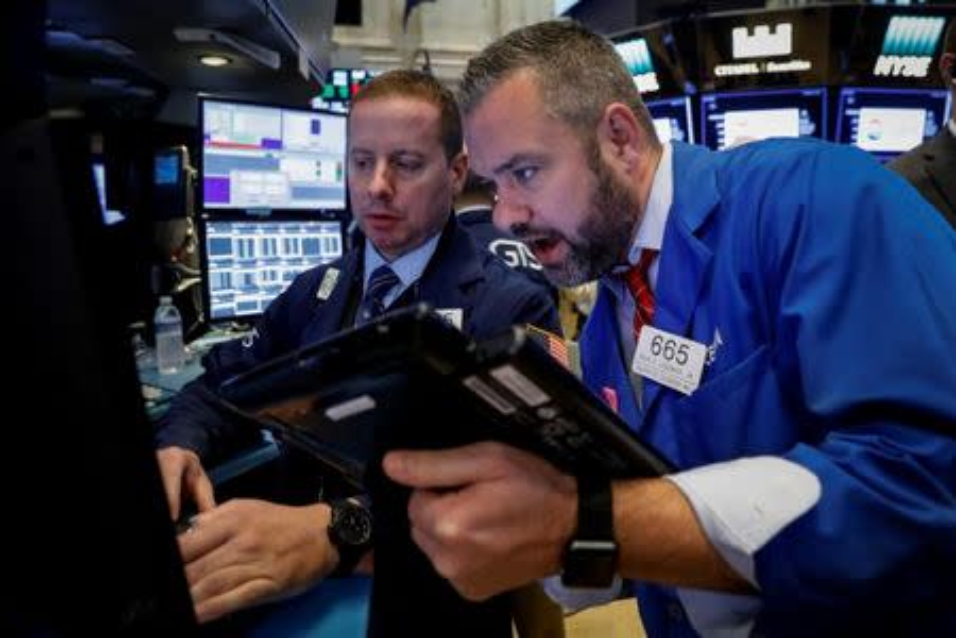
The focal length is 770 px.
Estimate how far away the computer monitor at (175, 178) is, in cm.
277.0
